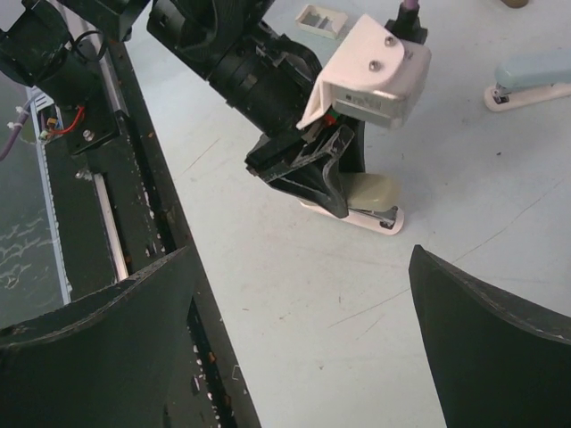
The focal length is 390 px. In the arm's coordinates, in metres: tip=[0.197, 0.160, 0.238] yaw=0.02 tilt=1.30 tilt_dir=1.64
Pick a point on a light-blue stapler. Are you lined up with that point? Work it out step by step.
Light-blue stapler: at (548, 69)
Where the gripper would land if lowered straight down: (351, 327)
Error right in the picture ≈ 0.201 m
Error up in the picture ≈ 0.221 m
Picture right, in the arm's axes = (cos(yaw), sin(yaw)) = (cos(0.02), sin(0.02)) = (1.000, 0.020)
Picture up, in the arm's axes = (-sin(yaw), cos(yaw)) = (-0.020, 1.000)
Move = error right · picture right + error up · picture up = 0.201 · (1.000, 0.020) + 0.221 · (-0.020, 1.000) = (0.197, 0.225) m
Goal = tip + move = (0.197, 0.160) + (0.197, 0.225) = (0.394, 0.385) m
Distance to move = √(0.197² + 0.225²) = 0.299 m
Lined up (within 0.02 m)? 0.299 ≥ 0.02, so no
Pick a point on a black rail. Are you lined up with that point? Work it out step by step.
Black rail: at (128, 196)
Where the gripper would land if lowered straight down: (351, 327)
Error right in the picture ≈ -0.259 m
Error up in the picture ≈ 0.159 m
Picture right, in the arm's axes = (cos(yaw), sin(yaw)) = (cos(0.02), sin(0.02)) = (1.000, 0.020)
Picture up, in the arm's axes = (-sin(yaw), cos(yaw)) = (-0.020, 1.000)
Move = error right · picture right + error up · picture up = -0.259 · (1.000, 0.020) + 0.159 · (-0.020, 1.000) = (-0.262, 0.154) m
Goal = tip + move = (0.197, 0.160) + (-0.262, 0.154) = (-0.065, 0.314) m
Distance to move = √((-0.262)² + 0.154²) = 0.304 m
Lined up (within 0.02 m)? 0.304 ≥ 0.02, so no
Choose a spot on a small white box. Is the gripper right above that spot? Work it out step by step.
Small white box: at (320, 20)
Where the gripper would land if lowered straight down: (351, 327)
Error right in the picture ≈ -0.019 m
Error up in the picture ≈ 0.389 m
Picture right, in the arm's axes = (cos(yaw), sin(yaw)) = (cos(0.02), sin(0.02)) = (1.000, 0.020)
Picture up, in the arm's axes = (-sin(yaw), cos(yaw)) = (-0.020, 1.000)
Move = error right · picture right + error up · picture up = -0.019 · (1.000, 0.020) + 0.389 · (-0.020, 1.000) = (-0.027, 0.389) m
Goal = tip + move = (0.197, 0.160) + (-0.027, 0.389) = (0.170, 0.549) m
Distance to move = √((-0.027)² + 0.389²) = 0.390 m
Lined up (within 0.02 m)? 0.390 ≥ 0.02, so no
